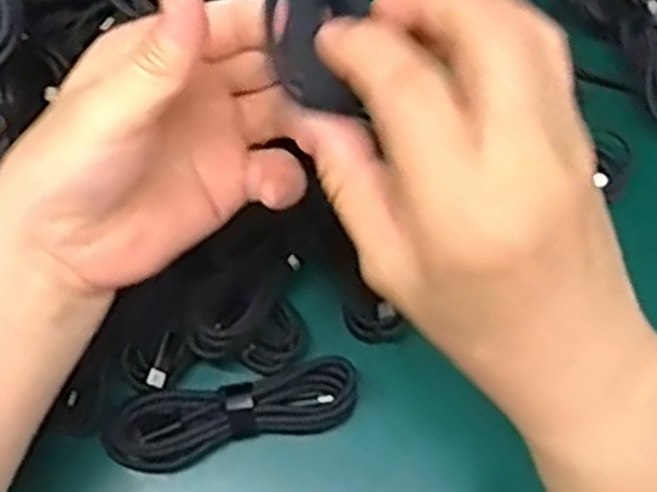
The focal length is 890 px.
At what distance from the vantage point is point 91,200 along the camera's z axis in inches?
11.57

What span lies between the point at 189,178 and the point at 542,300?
5.70 inches

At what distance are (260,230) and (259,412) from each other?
86mm

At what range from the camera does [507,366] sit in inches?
9.78

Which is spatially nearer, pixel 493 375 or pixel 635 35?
pixel 493 375

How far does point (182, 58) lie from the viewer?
0.276m

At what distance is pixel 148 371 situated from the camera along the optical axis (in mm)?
414

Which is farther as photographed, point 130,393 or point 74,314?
point 130,393

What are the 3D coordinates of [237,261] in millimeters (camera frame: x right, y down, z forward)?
(-42, 7, 422)

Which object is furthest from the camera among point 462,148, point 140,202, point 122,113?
point 140,202

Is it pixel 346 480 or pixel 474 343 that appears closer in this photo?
pixel 474 343

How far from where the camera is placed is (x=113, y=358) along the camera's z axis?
1.377 ft

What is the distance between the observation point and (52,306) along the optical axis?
1.034 ft

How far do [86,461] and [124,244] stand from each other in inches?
6.40

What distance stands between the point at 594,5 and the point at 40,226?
322 mm

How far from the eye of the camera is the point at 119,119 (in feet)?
0.920

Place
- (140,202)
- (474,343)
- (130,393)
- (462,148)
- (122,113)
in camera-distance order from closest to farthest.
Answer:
(462,148)
(474,343)
(122,113)
(140,202)
(130,393)

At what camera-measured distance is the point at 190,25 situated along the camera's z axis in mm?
272

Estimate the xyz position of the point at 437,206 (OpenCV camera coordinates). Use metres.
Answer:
(0.027, -0.010, 0.222)

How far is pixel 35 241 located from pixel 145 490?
0.557 feet

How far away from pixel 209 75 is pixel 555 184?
0.498 feet

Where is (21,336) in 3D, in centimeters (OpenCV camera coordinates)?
(-10.6, 3.1, 31.6)

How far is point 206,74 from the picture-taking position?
32.4 cm
